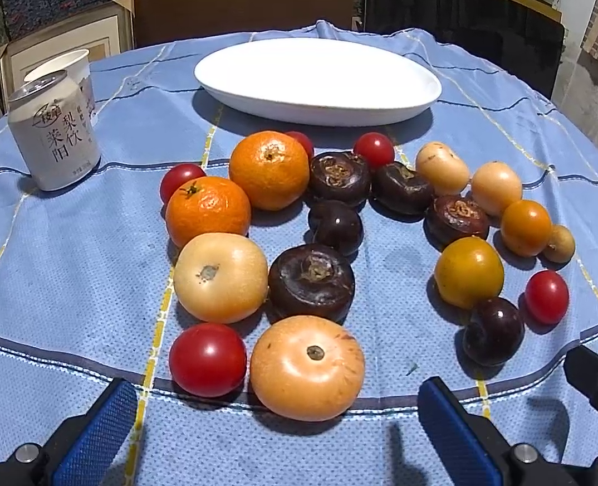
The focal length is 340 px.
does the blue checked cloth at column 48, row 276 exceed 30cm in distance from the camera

nope

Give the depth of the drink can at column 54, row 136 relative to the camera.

19.7cm

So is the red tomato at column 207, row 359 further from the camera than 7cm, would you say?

yep

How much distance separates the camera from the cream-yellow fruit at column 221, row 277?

13.9cm

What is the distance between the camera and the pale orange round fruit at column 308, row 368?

11.4cm

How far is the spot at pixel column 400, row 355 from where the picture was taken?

14.9cm

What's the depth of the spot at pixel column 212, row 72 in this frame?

33.5cm

